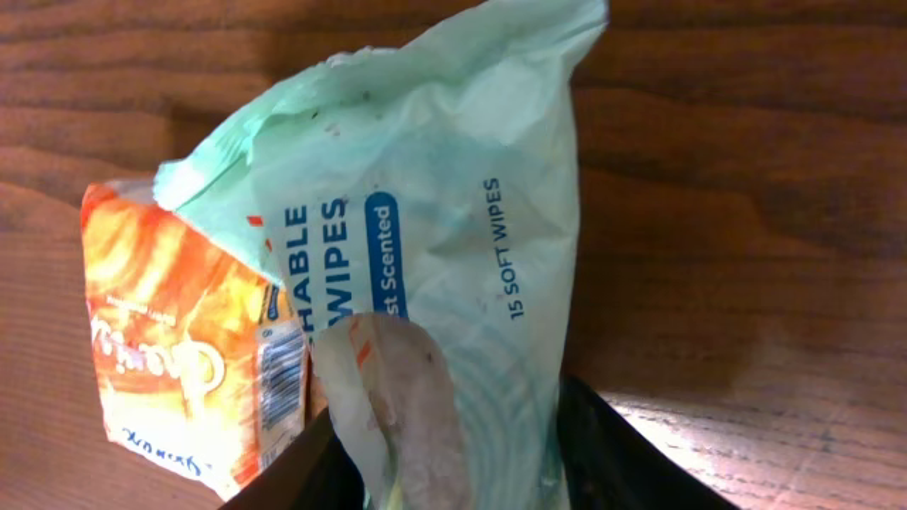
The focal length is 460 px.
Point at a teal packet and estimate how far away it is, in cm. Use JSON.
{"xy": [379, 183], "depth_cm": 7.1}
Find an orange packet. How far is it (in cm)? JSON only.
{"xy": [200, 352], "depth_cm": 9.5}
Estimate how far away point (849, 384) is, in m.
0.08
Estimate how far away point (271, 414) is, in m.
0.11
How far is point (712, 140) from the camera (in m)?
0.08
